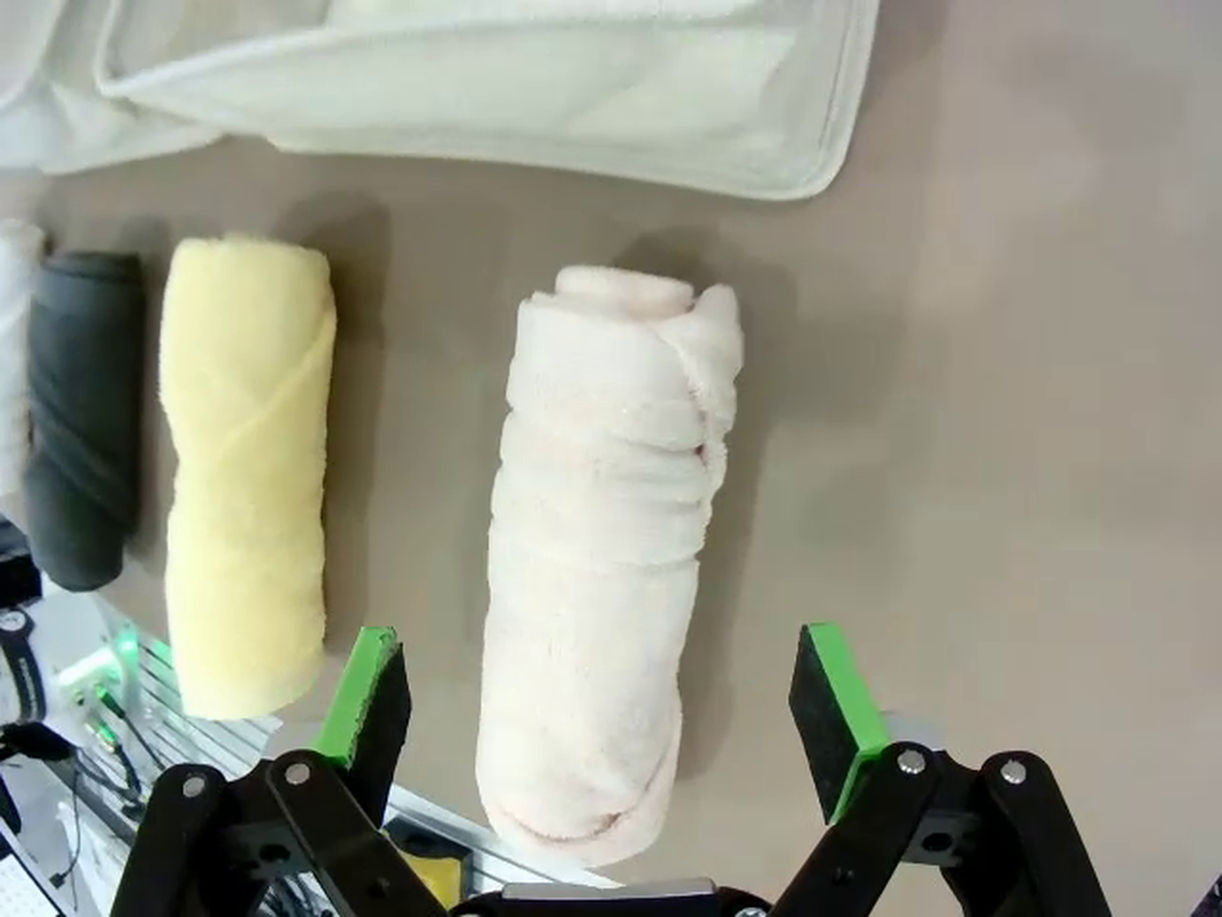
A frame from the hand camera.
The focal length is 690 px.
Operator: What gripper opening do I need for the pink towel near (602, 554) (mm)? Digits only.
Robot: 68
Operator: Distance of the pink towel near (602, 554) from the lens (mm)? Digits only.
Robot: 205
